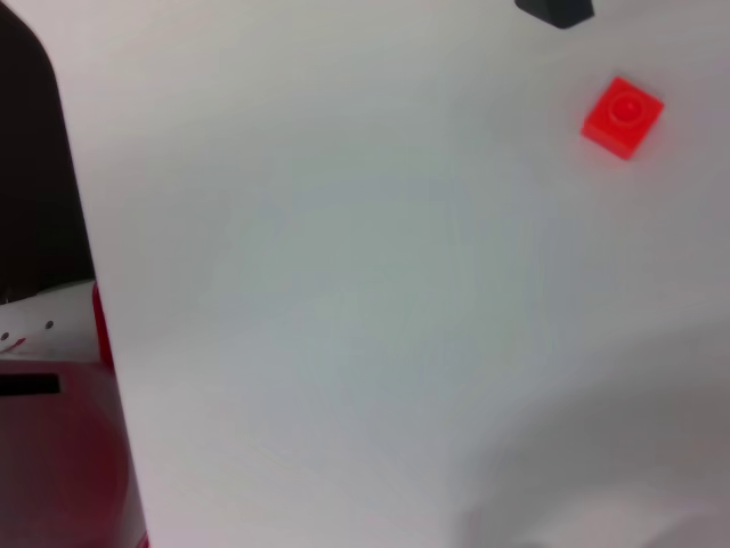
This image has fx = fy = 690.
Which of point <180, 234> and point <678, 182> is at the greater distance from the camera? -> point <180, 234>
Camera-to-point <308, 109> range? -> roughly 221 mm
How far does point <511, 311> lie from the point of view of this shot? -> roughly 201 mm
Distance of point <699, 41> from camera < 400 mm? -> yes
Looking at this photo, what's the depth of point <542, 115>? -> roughly 205 mm
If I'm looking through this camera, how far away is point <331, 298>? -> roughly 213 mm
